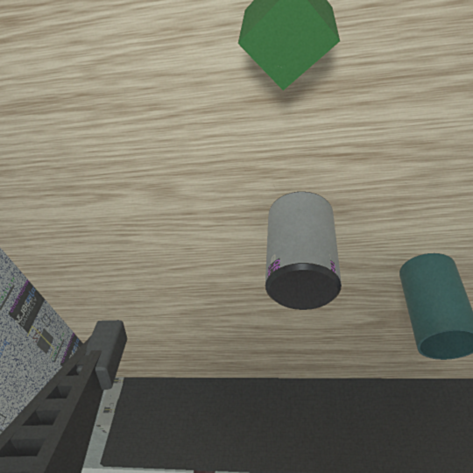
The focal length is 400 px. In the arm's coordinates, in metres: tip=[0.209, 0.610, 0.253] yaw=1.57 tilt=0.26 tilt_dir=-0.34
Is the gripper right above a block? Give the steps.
Block: pixel (287, 36)
Where the gripper would land: (295, 28)
Error right in the picture ≈ -0.005 m
Error up in the picture ≈ -0.005 m
Picture right, in the arm's axes = (cos(yaw), sin(yaw)) = (cos(1.57), sin(1.57)) = (0.001, 1.000)
Picture up, in the arm's axes = (-sin(yaw), cos(yaw)) = (-1.000, 0.001)
Move = error right × picture right + error up × picture up = -0.005 × (0.001, 1.000) + (-0.005) × (-1.000, 0.001) = (0.005, -0.005) m
New position = tip + move = (0.209, 0.610) + (0.005, -0.005) = (0.214, 0.605) m
Distance to move = √(0.005² + (-0.005)²) = 0.007 m
Lined up (within 0.02 m)? 0.007 < 0.02, so yes
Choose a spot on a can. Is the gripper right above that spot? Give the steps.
Can: pixel (302, 252)
Where the gripper would land: (295, 28)
Error right in the picture ≈ 0.018 m
Error up in the picture ≈ -0.189 m
Picture right, in the arm's axes = (cos(yaw), sin(yaw)) = (cos(1.57), sin(1.57)) = (0.001, 1.000)
Picture up, in the arm's axes = (-sin(yaw), cos(yaw)) = (-1.000, 0.001)
Move = error right × picture right + error up × picture up = 0.018 × (0.001, 1.000) + (-0.189) × (-1.000, 0.001) = (0.189, 0.018) m
New position = tip + move = (0.209, 0.610) + (0.189, 0.018) = (0.398, 0.628) m
Distance to move = √(0.189² + 0.018²) = 0.190 m
Lined up (within 0.02 m)? 0.190 ≥ 0.02, so no
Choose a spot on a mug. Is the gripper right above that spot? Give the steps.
Mug: pixel (439, 307)
Where the gripper would land: (295, 28)
Error right in the picture ≈ 0.177 m
Error up in the picture ≈ -0.289 m
Picture right, in the arm's axes = (cos(yaw), sin(yaw)) = (cos(1.57), sin(1.57)) = (0.001, 1.000)
Picture up, in the arm's axes = (-sin(yaw), cos(yaw)) = (-1.000, 0.001)
Move = error right × picture right + error up × picture up = 0.177 × (0.001, 1.000) + (-0.289) × (-1.000, 0.001) = (0.289, 0.177) m
New position = tip + move = (0.209, 0.610) + (0.289, 0.177) = (0.498, 0.787) m
Distance to move = √(0.289² + 0.177²) = 0.339 m
Lined up (within 0.02 m)? 0.339 ≥ 0.02, so no
